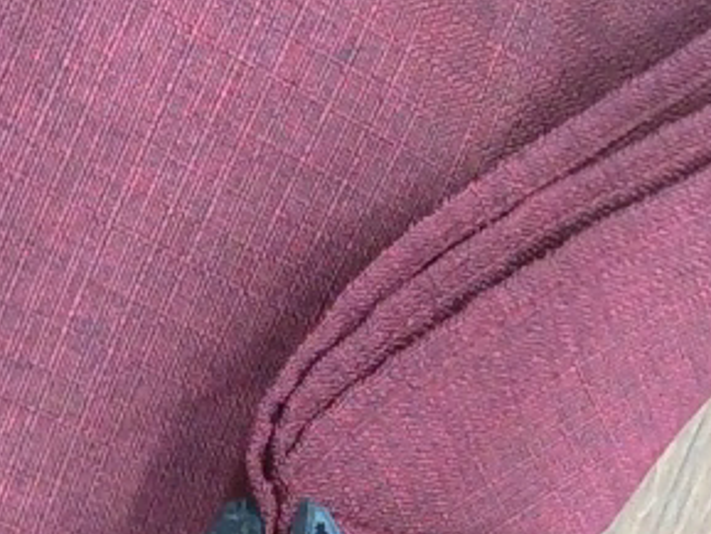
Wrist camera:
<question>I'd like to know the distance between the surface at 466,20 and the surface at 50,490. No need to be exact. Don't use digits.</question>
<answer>Five inches.</answer>
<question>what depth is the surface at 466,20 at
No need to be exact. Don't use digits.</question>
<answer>Seven inches.</answer>
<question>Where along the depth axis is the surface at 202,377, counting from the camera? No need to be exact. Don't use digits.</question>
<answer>Seven inches.</answer>
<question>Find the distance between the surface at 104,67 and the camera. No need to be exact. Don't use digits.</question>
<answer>Seven inches.</answer>
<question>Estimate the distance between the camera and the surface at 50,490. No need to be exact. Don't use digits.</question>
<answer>Seven inches.</answer>
